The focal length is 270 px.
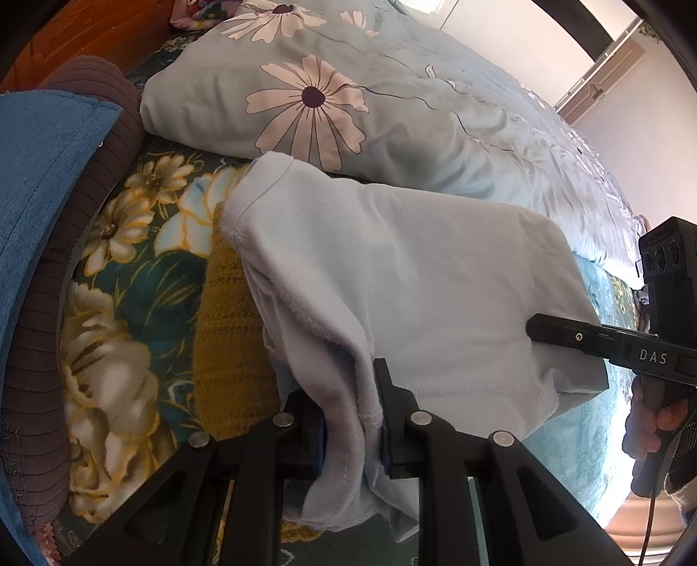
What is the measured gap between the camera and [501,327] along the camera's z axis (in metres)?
0.15

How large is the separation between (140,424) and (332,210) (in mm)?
199

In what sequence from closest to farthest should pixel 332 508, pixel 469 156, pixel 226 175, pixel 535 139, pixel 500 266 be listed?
pixel 332 508 < pixel 500 266 < pixel 226 175 < pixel 469 156 < pixel 535 139

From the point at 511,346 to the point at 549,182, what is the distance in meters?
0.39

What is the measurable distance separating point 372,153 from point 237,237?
7.74 inches

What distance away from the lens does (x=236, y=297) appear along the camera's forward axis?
14.2 cm

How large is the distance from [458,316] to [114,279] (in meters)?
0.26

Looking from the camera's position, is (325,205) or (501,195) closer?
(325,205)

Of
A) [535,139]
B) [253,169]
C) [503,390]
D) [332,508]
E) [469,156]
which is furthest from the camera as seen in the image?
[535,139]

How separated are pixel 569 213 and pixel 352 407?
49.3cm

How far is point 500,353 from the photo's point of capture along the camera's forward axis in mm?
141

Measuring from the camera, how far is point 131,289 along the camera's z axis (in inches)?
6.69

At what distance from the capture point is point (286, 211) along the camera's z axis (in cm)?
10.3

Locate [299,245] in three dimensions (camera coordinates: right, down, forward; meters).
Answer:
(-0.018, -0.014, 0.102)

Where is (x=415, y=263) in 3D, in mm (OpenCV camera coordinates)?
(35, -11, 141)

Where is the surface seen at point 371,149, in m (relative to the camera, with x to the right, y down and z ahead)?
(0.022, -0.129, 0.242)

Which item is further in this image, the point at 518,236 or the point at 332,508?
the point at 518,236

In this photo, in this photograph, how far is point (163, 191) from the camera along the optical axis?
0.21 meters

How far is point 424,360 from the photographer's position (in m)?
0.13

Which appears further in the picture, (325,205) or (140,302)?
(140,302)

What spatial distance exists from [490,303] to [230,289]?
0.15 metres

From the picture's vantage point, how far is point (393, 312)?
12.9 cm

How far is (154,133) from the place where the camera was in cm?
20.1
